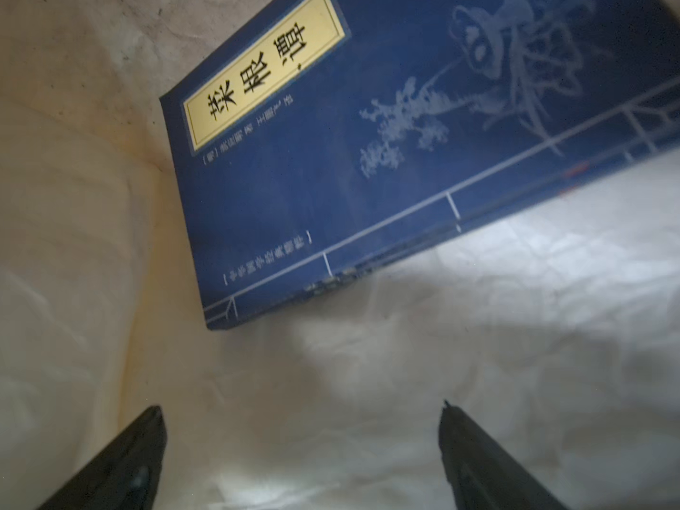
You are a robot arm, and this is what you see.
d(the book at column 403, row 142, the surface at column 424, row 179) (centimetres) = 1.6
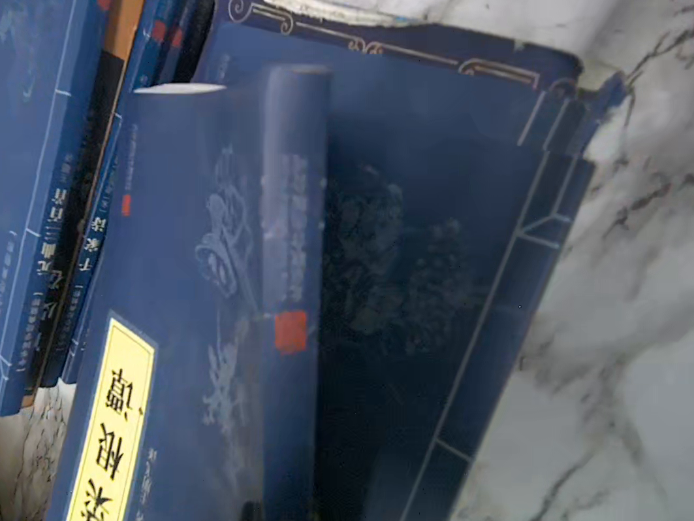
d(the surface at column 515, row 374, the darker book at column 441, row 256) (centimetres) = 4.5
